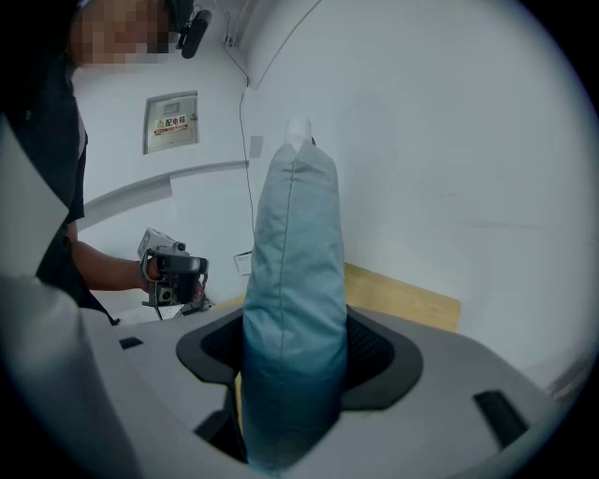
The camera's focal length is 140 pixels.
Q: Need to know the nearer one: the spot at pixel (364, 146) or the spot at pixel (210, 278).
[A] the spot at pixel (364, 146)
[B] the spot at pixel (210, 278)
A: [A] the spot at pixel (364, 146)
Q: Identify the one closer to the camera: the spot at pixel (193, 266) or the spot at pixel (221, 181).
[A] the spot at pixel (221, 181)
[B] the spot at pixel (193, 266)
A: [B] the spot at pixel (193, 266)
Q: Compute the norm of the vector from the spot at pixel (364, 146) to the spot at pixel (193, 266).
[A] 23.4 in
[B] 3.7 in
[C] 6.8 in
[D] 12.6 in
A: [A] 23.4 in
